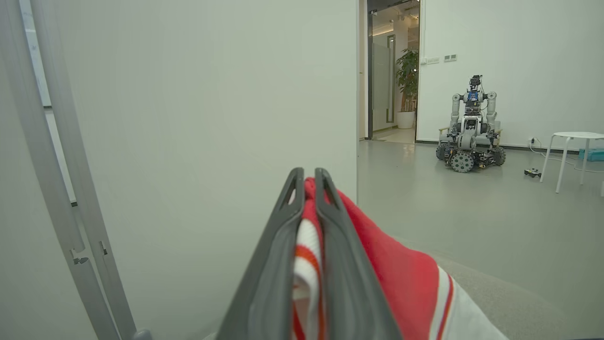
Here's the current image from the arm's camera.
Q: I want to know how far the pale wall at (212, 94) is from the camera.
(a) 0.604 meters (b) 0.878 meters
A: (a)
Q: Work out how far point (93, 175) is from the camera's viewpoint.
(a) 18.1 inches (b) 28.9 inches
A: (a)
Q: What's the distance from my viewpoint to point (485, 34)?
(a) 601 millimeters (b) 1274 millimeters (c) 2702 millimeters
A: (c)
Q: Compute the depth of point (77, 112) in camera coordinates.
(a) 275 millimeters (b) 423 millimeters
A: (b)
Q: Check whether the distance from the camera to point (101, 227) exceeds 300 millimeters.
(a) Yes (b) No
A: (a)
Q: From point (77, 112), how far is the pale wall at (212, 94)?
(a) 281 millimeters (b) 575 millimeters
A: (a)
